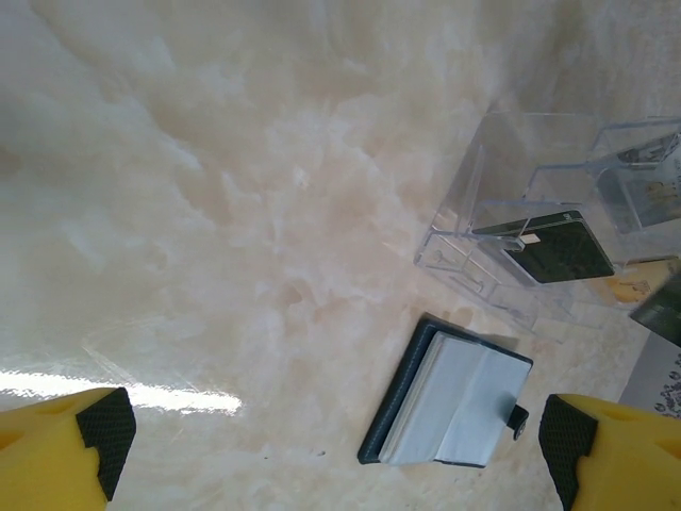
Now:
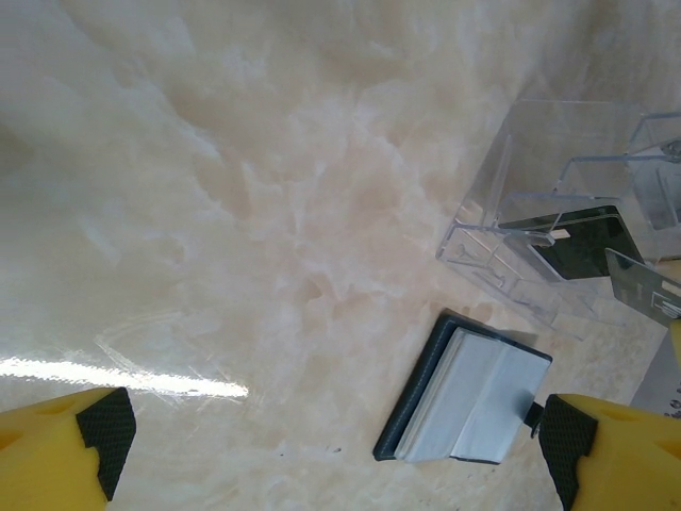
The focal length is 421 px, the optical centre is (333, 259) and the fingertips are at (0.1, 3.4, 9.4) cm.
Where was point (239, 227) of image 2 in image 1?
[220, 234]
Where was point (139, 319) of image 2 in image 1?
[124, 323]
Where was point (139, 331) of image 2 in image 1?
[124, 335]
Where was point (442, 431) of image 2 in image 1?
[426, 434]
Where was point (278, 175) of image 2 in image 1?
[257, 184]
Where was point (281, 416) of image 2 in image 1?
[265, 420]
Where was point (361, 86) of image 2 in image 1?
[335, 100]
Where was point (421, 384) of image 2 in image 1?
[403, 388]
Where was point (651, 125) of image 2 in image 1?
[610, 134]
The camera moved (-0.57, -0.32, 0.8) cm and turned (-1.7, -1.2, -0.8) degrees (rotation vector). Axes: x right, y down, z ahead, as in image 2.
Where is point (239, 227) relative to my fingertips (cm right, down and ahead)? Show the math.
Match in image 1: (220, 234)
Lens distortion: small
With the camera's turn undone = (220, 234) rotated by (1.7, 1.2, 0.8) degrees = (230, 220)
Parallax in x = 230 - 239 = -9 px, too small to triangulate
Estimated depth: about 16.1 cm
Right of the camera = (x - centre x) * depth / focal length = (239 - 333) * 16.1 / 421 = -3.6 cm
Down from the camera = (y - centre y) * depth / focal length = (227 - 259) * 16.1 / 421 = -1.2 cm
Offset = (right, down, depth) - fingertips = (-3.6, -1.2, 16.1) - (0.1, 3.4, 9.4) = (-3.7, -4.6, 6.7) cm
Between the fingers? no
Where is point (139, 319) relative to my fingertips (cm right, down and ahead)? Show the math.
Match in image 1: (124, 323)
Lens distortion: small
With the camera's turn undone = (124, 323) rotated by (1.7, 1.2, 0.8) degrees = (135, 307)
Parallax in y = 307 - 319 = -12 px
Pixels from centre = 307 - 259 = 48 px
Depth = (focal length * move down - pixels from centre * move ahead) / parallax = (421 * (-0.32) - 48 * 0.8) / (-12) = (-134.72 - 38.4) / (-12) = -173.12 / (-12) = 14.4 cm
Right of the camera = (x - centre x) * depth / focal length = (139 - 333) * 14.4 / 421 = -6.6 cm
Down from the camera = (y - centre y) * depth / focal length = (319 - 259) * 14.4 / 421 = 2.1 cm
Offset = (right, down, depth) - fingertips = (-6.6, 2.1, 14.4) - (0.1, 3.4, 9.4) = (-6.7, -1.3, 5.0) cm
Between the fingers? no
